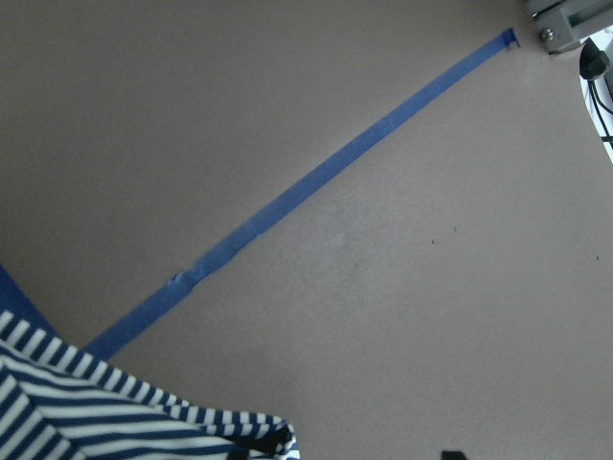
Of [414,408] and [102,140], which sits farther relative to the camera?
[414,408]

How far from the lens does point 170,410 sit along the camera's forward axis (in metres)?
0.17

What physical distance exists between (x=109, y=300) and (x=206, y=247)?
0.04 meters

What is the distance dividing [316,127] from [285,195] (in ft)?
0.14

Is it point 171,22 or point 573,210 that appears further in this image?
point 573,210

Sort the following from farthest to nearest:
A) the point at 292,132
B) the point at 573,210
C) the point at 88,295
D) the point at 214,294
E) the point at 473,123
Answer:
the point at 573,210 → the point at 473,123 → the point at 292,132 → the point at 214,294 → the point at 88,295

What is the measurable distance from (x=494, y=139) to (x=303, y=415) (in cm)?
22.0

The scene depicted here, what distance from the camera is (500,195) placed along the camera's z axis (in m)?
0.30

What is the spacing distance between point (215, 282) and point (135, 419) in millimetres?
62

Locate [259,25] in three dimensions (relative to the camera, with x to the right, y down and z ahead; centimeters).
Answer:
(-2.4, -10.2, 22.2)

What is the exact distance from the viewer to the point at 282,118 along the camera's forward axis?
0.22 meters

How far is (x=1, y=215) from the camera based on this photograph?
6.33 inches

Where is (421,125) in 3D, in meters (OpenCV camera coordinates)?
(0.070, -0.063, 0.271)

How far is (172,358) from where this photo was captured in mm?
185

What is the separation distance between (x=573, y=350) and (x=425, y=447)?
15.4 cm

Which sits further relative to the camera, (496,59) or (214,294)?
(496,59)

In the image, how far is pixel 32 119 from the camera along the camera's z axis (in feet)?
0.55

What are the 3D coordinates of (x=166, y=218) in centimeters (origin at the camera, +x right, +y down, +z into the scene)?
(-6.1, -0.5, 19.0)

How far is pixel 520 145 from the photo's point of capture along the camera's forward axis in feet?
1.04

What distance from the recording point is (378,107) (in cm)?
25.6

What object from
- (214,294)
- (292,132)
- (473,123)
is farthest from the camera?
(473,123)

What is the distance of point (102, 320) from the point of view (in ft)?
0.57

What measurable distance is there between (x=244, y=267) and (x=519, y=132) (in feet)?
0.76
